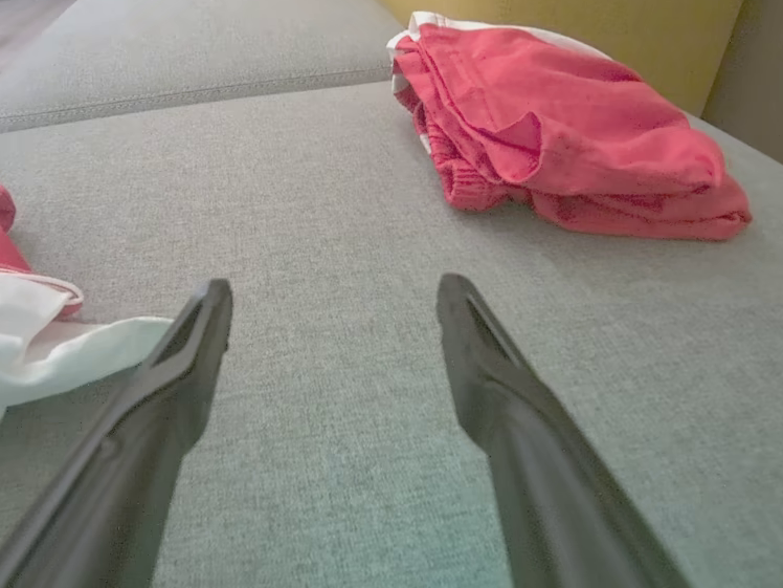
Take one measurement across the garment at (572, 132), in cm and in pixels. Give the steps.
Actual size ~ 17.4 cm
Endpoints: (398, 100), (723, 161)
Size in pixels = sqrt((723 - 398)**2 + (161 - 100)**2) = 331 px
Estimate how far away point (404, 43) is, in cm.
29.4
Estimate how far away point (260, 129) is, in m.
0.342
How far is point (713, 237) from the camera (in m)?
0.228
